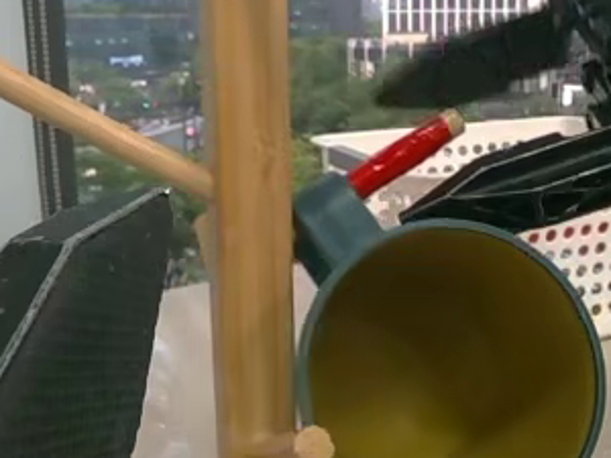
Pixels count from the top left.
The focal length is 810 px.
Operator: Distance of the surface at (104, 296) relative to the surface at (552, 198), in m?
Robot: 0.167
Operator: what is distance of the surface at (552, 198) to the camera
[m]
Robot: 0.222
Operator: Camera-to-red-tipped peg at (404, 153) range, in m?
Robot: 0.222
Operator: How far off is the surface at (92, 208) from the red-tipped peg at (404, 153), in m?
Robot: 0.145
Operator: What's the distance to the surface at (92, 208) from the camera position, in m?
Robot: 0.088
